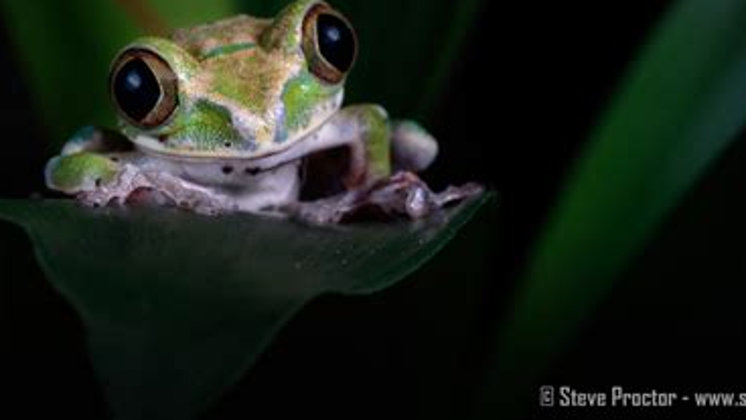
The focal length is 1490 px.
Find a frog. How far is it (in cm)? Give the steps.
Location: (252, 128)
Endpoints: (82, 128), (434, 141)
Span in the image = sqrt((434 - 82)^2 + (141 - 128)^2) = 352 px
True span ≈ 2.9 cm
Distance = focal length * true span / span in the image = 1490 * 2.9 / 352 = 12.3 cm
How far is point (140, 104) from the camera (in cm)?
12.0
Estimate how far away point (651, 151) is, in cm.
13.2
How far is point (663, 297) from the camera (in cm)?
11.9
